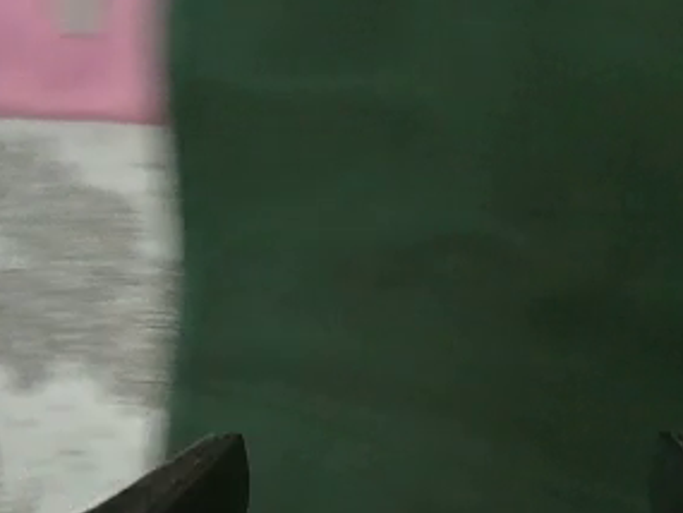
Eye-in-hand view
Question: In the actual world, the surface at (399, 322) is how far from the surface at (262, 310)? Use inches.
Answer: 1.8

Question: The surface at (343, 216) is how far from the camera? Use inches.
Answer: 10.5

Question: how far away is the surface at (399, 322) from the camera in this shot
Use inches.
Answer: 10.3

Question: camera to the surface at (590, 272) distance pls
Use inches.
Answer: 9.1

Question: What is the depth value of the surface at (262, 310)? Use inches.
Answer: 11.1

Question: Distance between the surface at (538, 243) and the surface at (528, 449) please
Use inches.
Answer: 2.2

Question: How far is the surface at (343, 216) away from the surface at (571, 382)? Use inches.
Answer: 3.1

